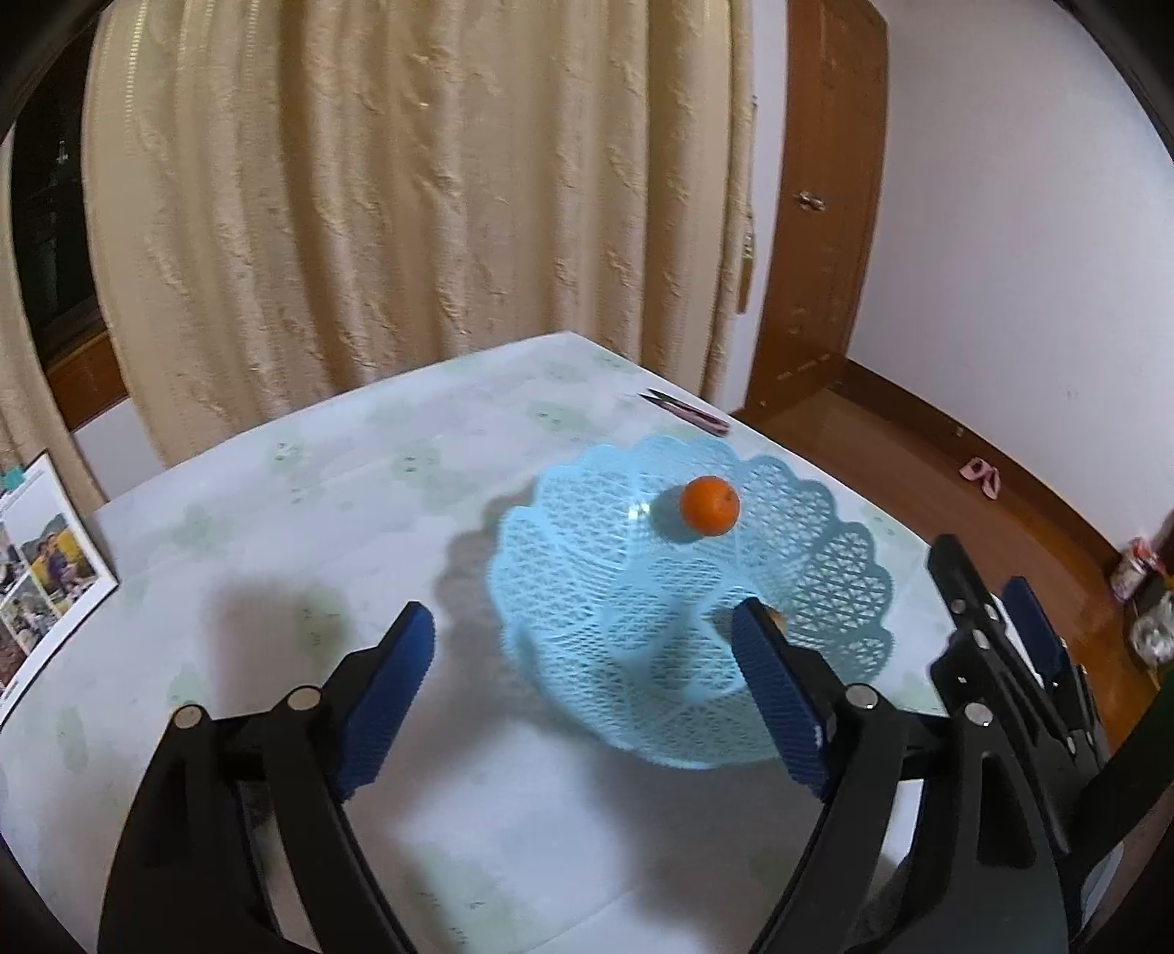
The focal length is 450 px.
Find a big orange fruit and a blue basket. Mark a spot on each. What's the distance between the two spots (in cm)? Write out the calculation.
Big orange fruit: at (706, 498), depth ≈ 27.4 cm
Blue basket: at (613, 604), depth ≈ 26.0 cm
Difference across the image ≈ 8.5 cm
Depth difference = 27.4 - 26.0 = 1.4 cm
Distance = sqrt(difference across the image^2 + depth difference^2) = sqrt(8.5^2 + 1.4^2) = 8.6 cm
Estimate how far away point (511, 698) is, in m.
0.215
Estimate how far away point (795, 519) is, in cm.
27.0
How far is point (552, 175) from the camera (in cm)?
61.3
